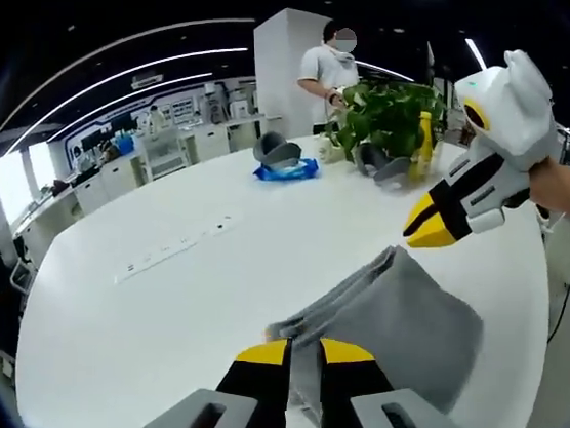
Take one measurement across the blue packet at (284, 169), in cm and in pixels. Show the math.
True size ~ 18.0 cm
Edge pixels: (253, 172), (318, 167)
Apparent size = sqrt((318 - 253)**2 + (172 - 167)**2) = 65 px
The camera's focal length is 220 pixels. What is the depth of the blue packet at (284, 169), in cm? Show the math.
Distance from the camera = focal length * true size / apparent size = 220 * 18.0 / 65 = 60.9 cm
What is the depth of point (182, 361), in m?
0.181
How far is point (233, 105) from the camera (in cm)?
281.3
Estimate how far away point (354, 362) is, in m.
0.081
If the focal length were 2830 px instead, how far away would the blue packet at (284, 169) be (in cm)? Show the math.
Distance from the camera = focal length * true size / apparent size = 2830 * 18.0 / 65 = 783.7 cm
